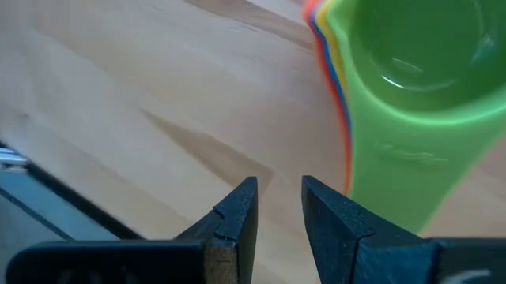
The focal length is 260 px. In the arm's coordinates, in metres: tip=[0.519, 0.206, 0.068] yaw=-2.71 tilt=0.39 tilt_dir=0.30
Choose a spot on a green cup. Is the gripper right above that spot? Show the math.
Green cup: pixel (411, 87)
Where the gripper would land: (313, 142)
Offset right in the picture ≈ 0.052 m
Offset up in the picture ≈ 0.038 m
Picture right, in the arm's axes = (cos(yaw), sin(yaw)) = (cos(-2.71), sin(-2.71)) = (-0.908, -0.418)
Picture up, in the arm's axes = (-sin(yaw), cos(yaw)) = (0.418, -0.908)
Move = offset right × picture right + offset up × picture up = 0.052 × (-0.908, -0.418) + 0.038 × (0.418, -0.908) = (-0.031, -0.056) m
New position = tip + move = (0.519, 0.206) + (-0.031, -0.056) = (0.488, 0.150) m
Distance to move = √((-0.031)² + (-0.056)²) = 0.064 m
Lined up (within 0.02 m)? 0.064 ≥ 0.02, so no
